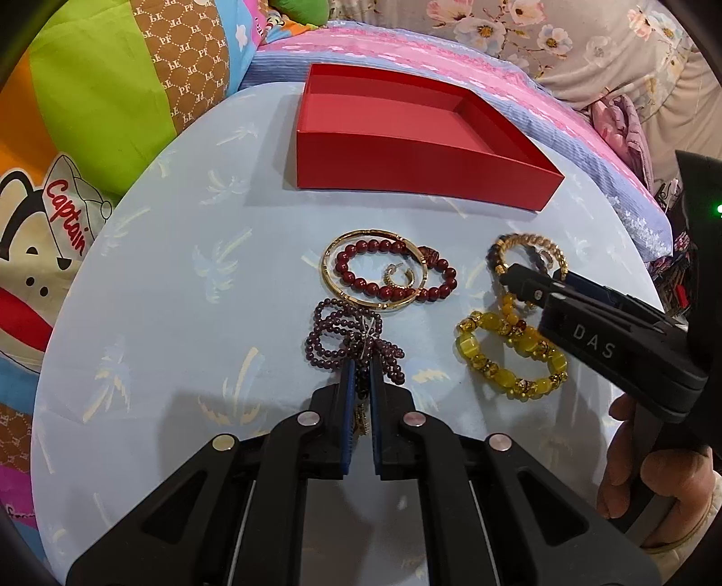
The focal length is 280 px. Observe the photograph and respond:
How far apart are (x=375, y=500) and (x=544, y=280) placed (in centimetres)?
15.2

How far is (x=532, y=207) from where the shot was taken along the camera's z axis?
0.746ft

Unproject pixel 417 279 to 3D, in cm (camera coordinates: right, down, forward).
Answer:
(3.5, -0.8, 17.0)

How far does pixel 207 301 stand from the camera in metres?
0.140

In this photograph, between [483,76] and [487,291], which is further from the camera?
[483,76]

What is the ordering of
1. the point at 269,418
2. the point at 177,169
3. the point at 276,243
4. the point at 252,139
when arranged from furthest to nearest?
the point at 252,139
the point at 177,169
the point at 276,243
the point at 269,418

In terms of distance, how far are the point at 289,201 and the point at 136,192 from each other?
0.149m

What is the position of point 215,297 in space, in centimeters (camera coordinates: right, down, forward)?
(-8.2, 0.2, 14.2)

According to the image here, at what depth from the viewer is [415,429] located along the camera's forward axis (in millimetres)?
67

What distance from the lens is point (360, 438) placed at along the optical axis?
118 millimetres

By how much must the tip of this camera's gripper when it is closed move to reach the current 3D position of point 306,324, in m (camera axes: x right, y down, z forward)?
(-0.028, -0.018, 0.013)

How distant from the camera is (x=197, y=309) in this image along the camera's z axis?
5.36 inches

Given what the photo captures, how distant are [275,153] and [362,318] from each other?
17.3 centimetres

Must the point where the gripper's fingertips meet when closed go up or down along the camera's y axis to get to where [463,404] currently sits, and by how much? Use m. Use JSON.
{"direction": "down", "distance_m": 0.025}

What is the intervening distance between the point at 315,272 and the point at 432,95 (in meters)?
0.351

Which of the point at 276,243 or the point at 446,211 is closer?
the point at 276,243

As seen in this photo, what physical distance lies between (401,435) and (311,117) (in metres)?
0.314

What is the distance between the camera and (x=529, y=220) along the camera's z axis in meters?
0.226

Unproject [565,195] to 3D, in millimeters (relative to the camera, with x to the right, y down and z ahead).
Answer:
(274, -131, 281)

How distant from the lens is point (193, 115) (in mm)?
247

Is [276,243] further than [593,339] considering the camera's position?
Yes

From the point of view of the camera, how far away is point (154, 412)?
103mm

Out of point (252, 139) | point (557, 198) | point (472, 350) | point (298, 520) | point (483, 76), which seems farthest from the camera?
point (483, 76)

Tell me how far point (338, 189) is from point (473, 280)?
0.390 ft

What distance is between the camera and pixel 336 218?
0.185m

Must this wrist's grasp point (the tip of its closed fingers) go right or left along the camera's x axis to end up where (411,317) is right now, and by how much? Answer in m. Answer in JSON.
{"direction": "right", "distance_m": 0.029}

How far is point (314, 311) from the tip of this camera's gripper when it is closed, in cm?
3.9
